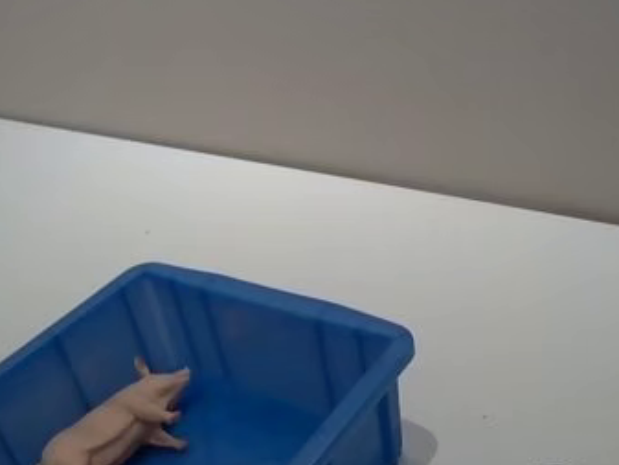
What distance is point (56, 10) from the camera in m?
0.752

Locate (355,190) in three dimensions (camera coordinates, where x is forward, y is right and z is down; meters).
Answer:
(0.611, 0.039, -0.034)

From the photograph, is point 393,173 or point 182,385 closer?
point 182,385

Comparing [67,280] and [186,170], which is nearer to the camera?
[67,280]

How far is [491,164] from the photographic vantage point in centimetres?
55.5

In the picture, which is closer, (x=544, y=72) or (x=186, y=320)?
(x=186, y=320)

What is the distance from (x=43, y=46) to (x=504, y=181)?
0.509 m

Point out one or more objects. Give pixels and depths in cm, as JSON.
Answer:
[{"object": "box", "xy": [276, 298], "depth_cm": 36.9}]

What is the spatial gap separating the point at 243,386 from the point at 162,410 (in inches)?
1.96

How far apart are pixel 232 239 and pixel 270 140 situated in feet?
0.452

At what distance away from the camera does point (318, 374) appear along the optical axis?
0.369 meters

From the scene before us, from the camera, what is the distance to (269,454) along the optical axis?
36.6cm

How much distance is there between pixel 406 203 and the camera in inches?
22.81

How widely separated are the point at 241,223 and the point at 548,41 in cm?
26.6

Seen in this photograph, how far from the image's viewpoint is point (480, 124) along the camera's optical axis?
544 mm

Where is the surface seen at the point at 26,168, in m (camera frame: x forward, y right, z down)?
(0.749, -0.280, -0.062)

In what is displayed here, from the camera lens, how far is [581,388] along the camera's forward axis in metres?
0.375

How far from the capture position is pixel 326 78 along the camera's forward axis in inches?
23.84
